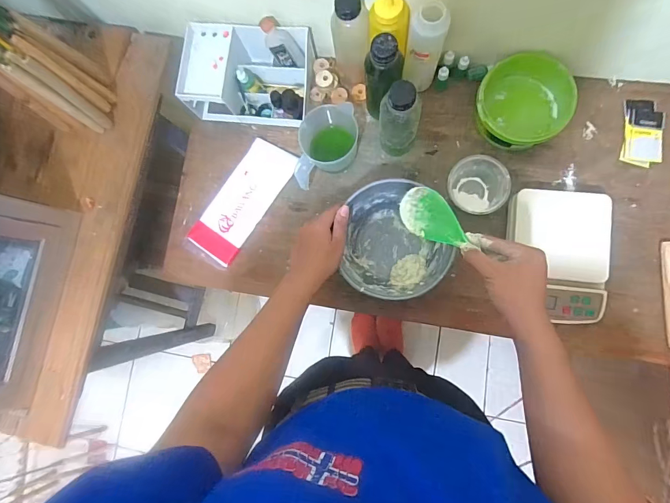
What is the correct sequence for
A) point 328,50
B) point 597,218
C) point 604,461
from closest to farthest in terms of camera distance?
point 604,461 < point 597,218 < point 328,50

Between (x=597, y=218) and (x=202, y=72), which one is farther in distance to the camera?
(x=202, y=72)

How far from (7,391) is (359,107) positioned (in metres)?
0.82

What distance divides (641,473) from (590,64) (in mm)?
824

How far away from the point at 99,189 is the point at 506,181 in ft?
2.41

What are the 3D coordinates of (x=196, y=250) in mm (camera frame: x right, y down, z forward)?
(-277, -2, 740)

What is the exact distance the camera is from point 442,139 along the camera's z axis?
2.335ft

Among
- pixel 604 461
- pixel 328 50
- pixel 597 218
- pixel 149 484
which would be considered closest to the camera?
pixel 149 484

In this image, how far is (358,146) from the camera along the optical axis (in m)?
0.73

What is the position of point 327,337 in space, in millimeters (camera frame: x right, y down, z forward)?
(-27, 327, 1404)

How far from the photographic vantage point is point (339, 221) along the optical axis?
599mm

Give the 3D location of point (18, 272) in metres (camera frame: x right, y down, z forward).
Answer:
(-0.538, 0.036, 0.630)

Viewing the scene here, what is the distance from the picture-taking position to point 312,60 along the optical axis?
2.384 ft

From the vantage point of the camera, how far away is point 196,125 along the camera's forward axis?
2.455 ft

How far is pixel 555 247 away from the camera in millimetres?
658

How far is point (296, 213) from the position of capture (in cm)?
73.5

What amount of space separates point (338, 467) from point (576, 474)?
249 mm

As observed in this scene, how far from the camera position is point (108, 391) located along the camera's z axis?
1483 millimetres

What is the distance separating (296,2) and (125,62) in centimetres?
35.6

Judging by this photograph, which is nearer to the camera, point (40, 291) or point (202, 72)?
point (40, 291)

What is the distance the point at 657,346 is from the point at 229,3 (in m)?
0.94

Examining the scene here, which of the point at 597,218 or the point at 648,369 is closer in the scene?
the point at 597,218

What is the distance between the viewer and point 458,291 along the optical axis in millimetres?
693
